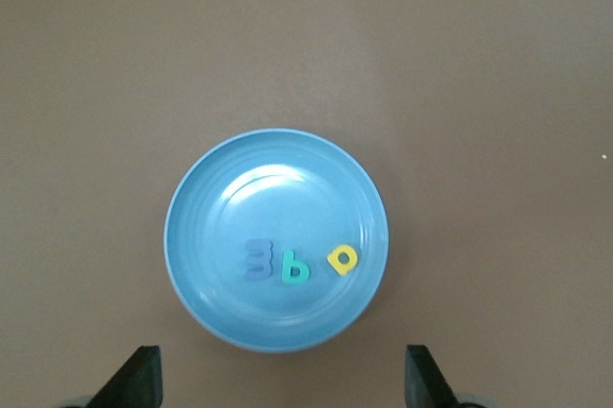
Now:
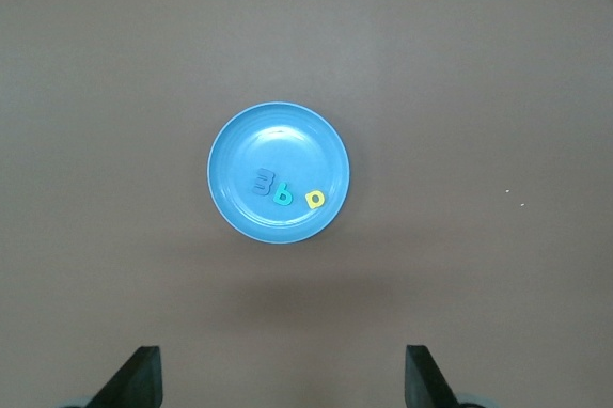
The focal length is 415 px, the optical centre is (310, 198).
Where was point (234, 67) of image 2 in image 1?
[164, 108]
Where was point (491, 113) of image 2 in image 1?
[543, 57]
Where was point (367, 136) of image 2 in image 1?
[386, 143]
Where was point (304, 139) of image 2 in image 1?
[299, 177]
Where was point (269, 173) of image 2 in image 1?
[264, 243]
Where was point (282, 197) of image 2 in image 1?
[294, 272]
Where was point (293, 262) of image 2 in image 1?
[340, 363]
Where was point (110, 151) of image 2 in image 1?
[13, 289]
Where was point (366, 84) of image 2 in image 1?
[361, 72]
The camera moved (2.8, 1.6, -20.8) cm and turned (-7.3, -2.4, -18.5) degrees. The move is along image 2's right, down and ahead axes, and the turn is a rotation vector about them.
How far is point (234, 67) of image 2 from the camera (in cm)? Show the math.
Match in image 1: (164, 108)
Lens distortion: small
Corrected for the turn = (164, 108) rotated by (7.3, 2.4, 18.5) degrees = (223, 12)
Shift in y = 12 − 67 = -55 px
Pixels from centre = 12 − 198 = -186 px
Depth = (focal length × move down − pixels from centre × move ahead) ÷ shift = (415 × 1.6 − (-186) × (-20.8)) ÷ (-55) = (664 − 3868.8) ÷ (-55) = -3204.8 ÷ (-55) = 58.3 cm
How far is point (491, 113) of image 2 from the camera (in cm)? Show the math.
Match in image 1: (543, 57)
Lens distortion: small
Corrected for the turn = (543, 57) rotated by (7.3, 2.4, 18.5) degrees = (621, 83)
Shift in x = 621 − 491 = 130 px
Pixels from centre = 621 − 310 = 311 px
Depth = (focal length × move right − pixels from centre × move ahead) ÷ shift = (415 × 2.8 − 311 × (-20.8)) ÷ 130 = (1162 − (-6468.8)) ÷ 130 = 7630.8 ÷ 130 = 58.7 cm
